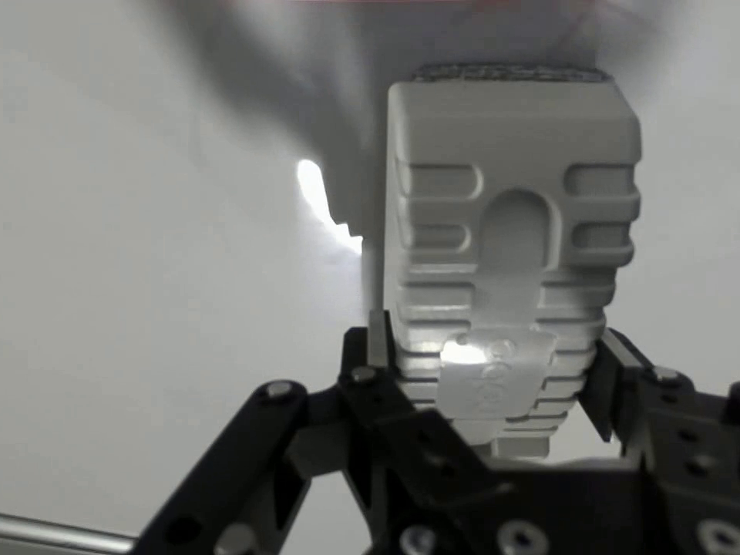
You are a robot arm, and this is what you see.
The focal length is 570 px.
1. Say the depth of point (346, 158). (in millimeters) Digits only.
179
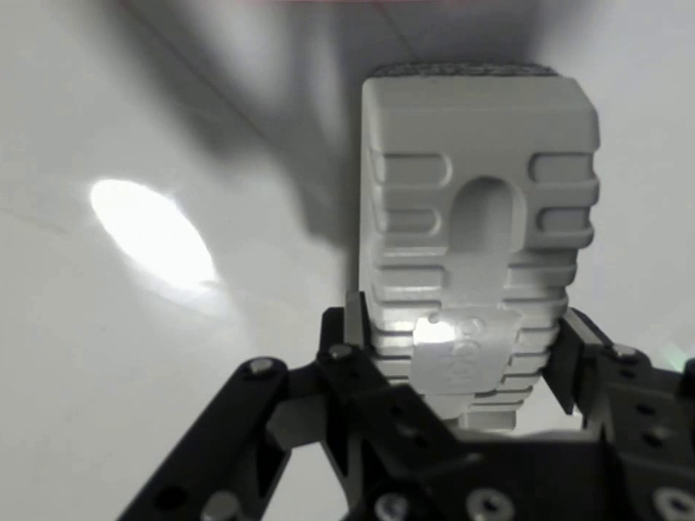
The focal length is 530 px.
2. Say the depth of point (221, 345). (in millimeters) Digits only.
206
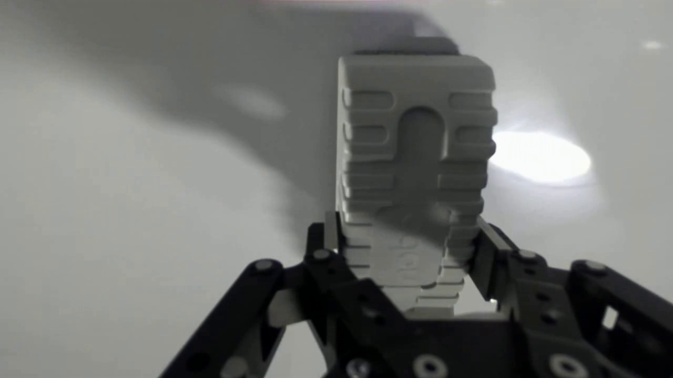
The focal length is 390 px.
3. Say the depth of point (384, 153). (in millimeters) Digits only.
137
